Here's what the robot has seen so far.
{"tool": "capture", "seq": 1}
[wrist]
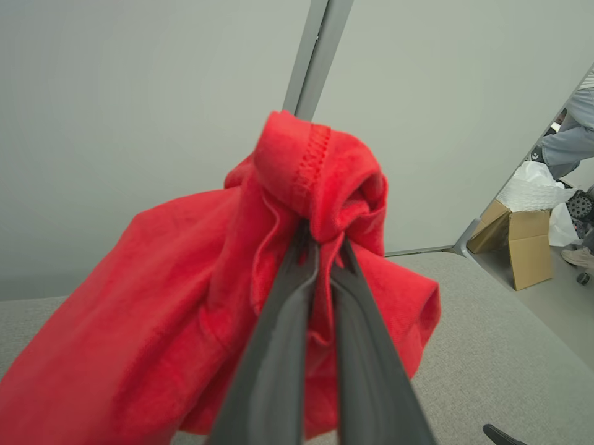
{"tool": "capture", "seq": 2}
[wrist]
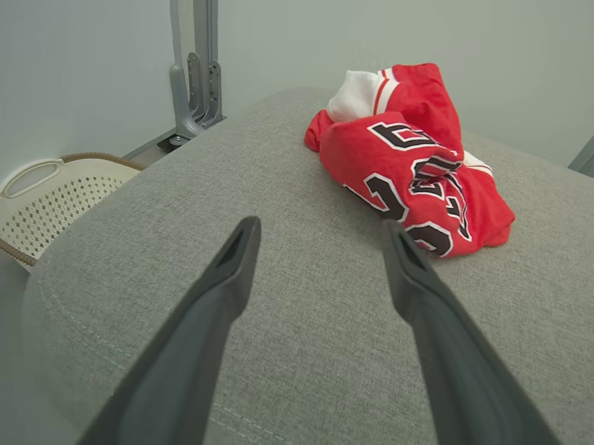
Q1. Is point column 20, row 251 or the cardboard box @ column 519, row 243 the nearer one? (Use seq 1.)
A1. Looks like point column 20, row 251.

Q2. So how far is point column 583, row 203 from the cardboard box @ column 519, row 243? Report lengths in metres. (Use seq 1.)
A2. The distance is about 1.177 m.

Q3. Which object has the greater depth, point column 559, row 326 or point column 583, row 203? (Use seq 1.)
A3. I'd go with point column 583, row 203.

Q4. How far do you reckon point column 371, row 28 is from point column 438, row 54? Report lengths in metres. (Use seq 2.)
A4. ~0.130 m

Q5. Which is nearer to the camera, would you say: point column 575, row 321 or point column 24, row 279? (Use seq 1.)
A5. Point column 24, row 279 sits closer.

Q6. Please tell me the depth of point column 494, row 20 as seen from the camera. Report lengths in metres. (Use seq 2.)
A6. Estimated at 0.474 m.

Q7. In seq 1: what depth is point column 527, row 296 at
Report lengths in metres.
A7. Depth: 1.219 m.

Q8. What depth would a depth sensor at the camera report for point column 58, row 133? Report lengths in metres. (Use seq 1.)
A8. Close to 0.359 m.

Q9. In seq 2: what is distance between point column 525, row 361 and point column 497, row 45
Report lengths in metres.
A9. Best guess: 0.547 m.

